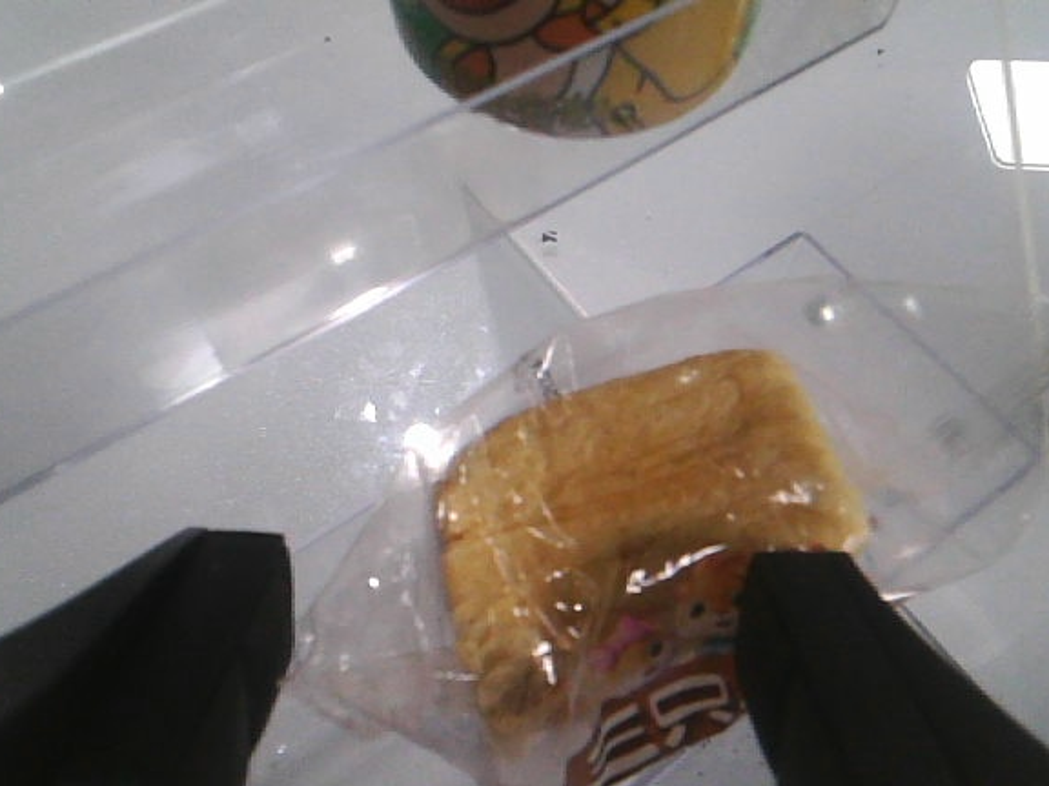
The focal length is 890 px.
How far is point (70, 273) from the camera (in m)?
0.364
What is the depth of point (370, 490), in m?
0.325
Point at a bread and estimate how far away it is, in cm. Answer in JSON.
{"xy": [594, 492], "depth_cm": 13.9}
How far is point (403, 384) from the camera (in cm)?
34.7
